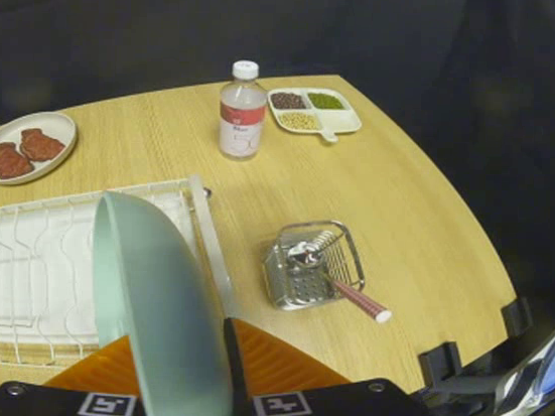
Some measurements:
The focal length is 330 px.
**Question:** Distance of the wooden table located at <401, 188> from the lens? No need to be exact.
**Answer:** Roughly 49 centimeters

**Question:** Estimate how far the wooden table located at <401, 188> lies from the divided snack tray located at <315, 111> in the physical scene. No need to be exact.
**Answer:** Roughly 20 centimeters

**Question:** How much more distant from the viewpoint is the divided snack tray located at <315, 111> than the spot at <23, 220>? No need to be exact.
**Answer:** Roughly 18 centimeters

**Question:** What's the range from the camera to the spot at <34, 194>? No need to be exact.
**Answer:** Roughly 40 centimeters

